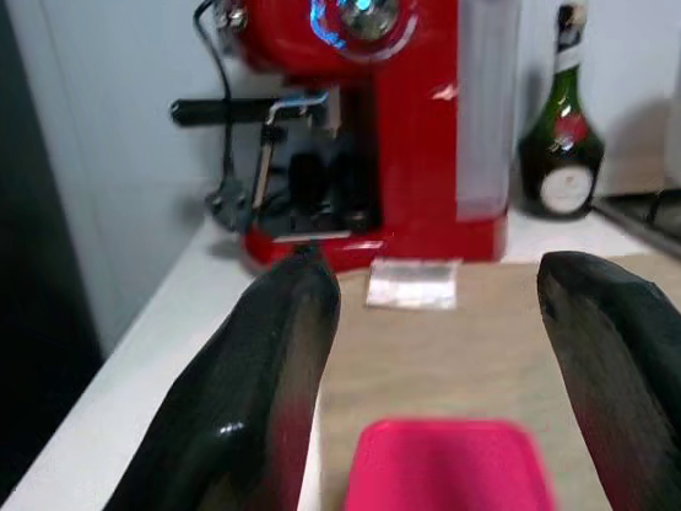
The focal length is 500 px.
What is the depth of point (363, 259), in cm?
44.0
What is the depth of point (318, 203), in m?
0.533
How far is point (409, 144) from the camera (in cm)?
42.2
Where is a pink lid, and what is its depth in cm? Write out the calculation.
Pixel: (443, 462)
Edge pixels: (352, 464), (544, 464)
Size in the image = 544 - 352 = 192 px
Actual size ~ 6.3 cm
Depth = focal length * actual size / size in the image = 500 * 6.3 / 192 = 16.4 cm
